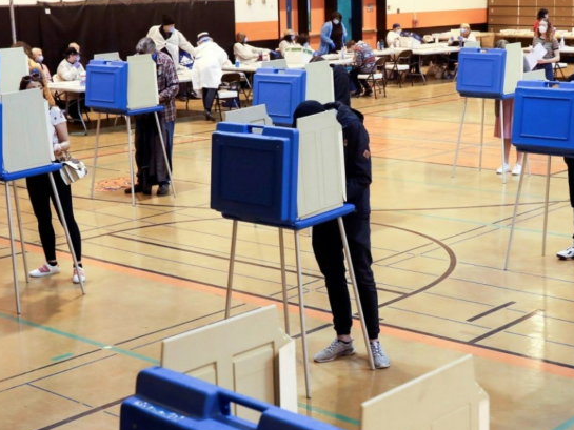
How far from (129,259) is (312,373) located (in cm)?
290

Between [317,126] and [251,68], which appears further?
[251,68]

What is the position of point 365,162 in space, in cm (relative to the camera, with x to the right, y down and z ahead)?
(42, -28, 507)

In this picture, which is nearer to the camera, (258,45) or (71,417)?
(71,417)

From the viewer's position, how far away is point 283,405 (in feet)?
8.55

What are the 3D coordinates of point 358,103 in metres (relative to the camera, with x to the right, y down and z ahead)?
(1.32, -2.06, 17.48)

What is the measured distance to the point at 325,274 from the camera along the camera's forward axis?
5309 millimetres

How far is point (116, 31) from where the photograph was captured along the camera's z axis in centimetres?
1827

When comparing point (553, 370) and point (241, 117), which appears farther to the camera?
point (241, 117)

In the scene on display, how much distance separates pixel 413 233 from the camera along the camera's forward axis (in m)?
8.16

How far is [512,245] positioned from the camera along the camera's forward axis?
766 cm

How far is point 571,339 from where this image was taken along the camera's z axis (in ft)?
18.3

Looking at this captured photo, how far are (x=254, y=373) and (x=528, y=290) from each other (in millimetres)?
4358

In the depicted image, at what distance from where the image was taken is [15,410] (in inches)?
195

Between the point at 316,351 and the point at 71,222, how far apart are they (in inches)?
90.7

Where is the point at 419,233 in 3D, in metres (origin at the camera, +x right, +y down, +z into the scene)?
(1.15, 0.16, 8.15)

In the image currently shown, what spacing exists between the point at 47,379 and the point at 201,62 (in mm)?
10523

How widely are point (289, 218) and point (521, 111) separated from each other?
2612 mm

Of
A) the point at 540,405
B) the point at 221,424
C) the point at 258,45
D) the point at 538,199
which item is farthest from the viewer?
the point at 258,45

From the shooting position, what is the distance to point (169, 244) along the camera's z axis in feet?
26.6

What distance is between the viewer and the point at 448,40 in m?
22.6

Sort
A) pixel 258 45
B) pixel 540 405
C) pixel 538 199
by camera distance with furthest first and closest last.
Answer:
pixel 258 45, pixel 538 199, pixel 540 405

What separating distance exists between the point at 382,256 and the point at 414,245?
1.26 feet
